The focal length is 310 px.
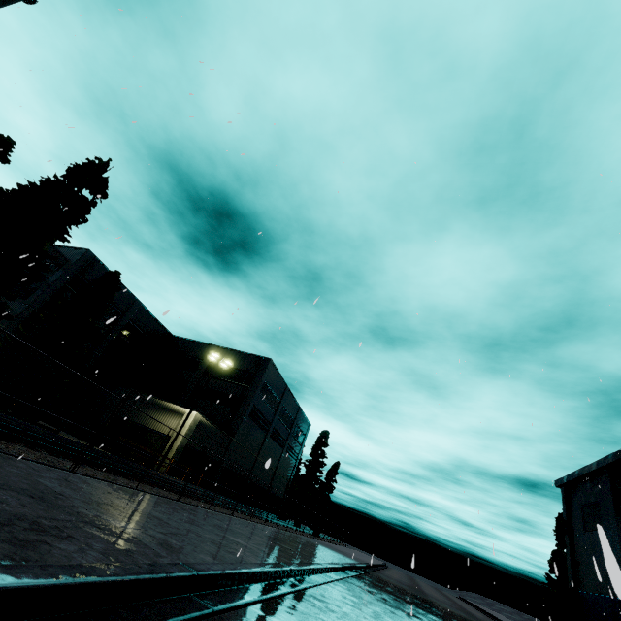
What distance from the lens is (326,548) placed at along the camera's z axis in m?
22.1

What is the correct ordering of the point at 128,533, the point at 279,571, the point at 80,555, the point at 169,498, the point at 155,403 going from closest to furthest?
the point at 80,555, the point at 128,533, the point at 279,571, the point at 169,498, the point at 155,403

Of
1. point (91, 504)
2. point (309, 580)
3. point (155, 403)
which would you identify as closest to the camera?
point (91, 504)

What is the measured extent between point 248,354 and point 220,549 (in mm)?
33888

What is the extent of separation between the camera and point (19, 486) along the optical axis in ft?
15.1

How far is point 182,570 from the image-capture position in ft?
13.0

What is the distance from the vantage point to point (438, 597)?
91.6 ft

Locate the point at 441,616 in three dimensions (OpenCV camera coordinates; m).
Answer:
(6.08, 14.16, 14.36)

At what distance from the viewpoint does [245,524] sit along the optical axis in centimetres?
1404

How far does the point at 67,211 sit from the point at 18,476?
54.5 feet

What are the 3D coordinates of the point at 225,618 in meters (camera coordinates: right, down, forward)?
(-1.08, 3.91, 3.94)

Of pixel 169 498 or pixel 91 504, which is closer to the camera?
pixel 91 504

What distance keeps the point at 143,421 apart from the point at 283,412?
21645mm

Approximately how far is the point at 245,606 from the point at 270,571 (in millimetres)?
1987

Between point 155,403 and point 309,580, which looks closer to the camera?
point 309,580

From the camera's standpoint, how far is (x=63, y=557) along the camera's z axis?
9.61ft

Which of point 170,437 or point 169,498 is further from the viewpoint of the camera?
point 170,437

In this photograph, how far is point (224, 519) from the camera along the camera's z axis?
40.0 ft

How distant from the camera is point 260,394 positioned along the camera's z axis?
37.8 metres

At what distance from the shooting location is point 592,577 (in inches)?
1209

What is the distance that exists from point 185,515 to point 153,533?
4.17m

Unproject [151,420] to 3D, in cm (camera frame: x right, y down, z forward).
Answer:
(-1408, 978, 2756)

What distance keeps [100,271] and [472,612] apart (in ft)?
158
